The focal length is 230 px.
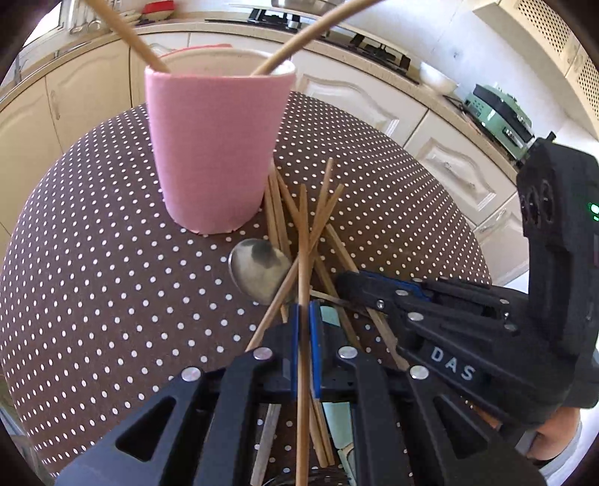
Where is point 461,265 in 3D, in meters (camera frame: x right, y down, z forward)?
(0.189, 0.018, 0.224)

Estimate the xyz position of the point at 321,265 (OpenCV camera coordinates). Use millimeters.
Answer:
(14, 11, 163)

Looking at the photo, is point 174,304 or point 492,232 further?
point 492,232

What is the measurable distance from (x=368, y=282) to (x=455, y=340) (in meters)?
0.063

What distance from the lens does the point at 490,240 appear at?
0.664 m

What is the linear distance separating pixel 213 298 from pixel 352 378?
0.094 metres

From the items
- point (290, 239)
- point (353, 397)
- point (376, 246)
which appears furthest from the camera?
point (376, 246)

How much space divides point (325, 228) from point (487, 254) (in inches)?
36.09

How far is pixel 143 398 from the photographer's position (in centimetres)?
8.4

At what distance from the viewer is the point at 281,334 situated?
0.093 m

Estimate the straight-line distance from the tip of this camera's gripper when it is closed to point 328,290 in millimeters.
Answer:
32

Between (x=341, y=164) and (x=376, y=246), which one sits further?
(x=341, y=164)

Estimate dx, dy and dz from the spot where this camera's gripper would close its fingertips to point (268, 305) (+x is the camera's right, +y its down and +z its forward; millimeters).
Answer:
(-19, -2, 2)

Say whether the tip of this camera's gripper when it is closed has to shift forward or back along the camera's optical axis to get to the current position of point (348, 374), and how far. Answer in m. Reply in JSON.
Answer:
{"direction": "back", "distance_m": 0.059}

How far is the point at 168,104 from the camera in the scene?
75 millimetres

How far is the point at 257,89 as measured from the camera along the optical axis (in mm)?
79

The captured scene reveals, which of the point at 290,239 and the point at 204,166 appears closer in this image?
the point at 204,166

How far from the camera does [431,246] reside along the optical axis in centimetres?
22.0

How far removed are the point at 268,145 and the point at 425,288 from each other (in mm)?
135

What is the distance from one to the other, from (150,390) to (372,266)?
0.180m

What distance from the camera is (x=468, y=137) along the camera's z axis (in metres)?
0.463

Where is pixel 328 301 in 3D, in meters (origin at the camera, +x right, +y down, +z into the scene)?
(0.018, 0.035, 0.152)

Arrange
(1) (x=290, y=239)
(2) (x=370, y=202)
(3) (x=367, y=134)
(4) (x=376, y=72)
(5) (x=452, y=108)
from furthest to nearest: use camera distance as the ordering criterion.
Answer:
(5) (x=452, y=108) → (4) (x=376, y=72) → (3) (x=367, y=134) → (2) (x=370, y=202) → (1) (x=290, y=239)

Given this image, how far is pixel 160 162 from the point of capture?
0.109 m

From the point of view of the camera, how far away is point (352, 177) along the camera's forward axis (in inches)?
9.20

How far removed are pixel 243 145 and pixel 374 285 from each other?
10.4 centimetres

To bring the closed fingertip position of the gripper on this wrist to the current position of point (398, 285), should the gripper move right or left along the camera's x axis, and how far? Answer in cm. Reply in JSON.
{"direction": "right", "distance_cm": 5.7}
